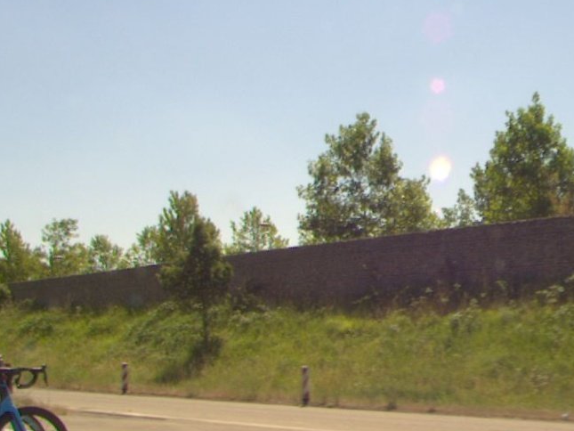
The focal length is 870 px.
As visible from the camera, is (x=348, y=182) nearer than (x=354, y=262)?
No

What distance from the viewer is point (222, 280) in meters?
37.2

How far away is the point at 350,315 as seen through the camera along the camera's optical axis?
33183 mm

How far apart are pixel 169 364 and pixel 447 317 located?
41.9 feet

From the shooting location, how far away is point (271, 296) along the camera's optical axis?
3882 cm

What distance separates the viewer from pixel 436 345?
2758 cm

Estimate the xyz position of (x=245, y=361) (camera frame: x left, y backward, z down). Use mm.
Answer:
(1556, -33486, 5304)

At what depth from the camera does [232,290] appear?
41267mm

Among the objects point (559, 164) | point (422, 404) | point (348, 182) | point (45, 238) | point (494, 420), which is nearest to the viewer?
point (494, 420)

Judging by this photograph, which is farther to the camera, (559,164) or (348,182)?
(348,182)

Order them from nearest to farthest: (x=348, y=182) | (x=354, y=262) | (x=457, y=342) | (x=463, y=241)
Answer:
1. (x=457, y=342)
2. (x=463, y=241)
3. (x=354, y=262)
4. (x=348, y=182)

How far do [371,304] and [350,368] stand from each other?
4297mm

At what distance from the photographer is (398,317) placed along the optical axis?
30.7 metres

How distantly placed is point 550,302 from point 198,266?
51.2ft

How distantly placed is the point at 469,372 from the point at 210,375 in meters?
11.2

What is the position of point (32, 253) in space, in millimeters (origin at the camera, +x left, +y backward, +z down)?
(17894, -66698, 2803)

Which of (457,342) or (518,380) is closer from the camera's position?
(518,380)

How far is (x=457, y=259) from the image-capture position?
3122 centimetres

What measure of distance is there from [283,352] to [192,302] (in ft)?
34.9

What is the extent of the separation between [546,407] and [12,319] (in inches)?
1696

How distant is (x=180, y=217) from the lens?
158ft

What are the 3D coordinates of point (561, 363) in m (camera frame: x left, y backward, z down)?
(-7.67, -23.38, 3.91)

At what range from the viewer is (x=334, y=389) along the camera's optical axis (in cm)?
2619
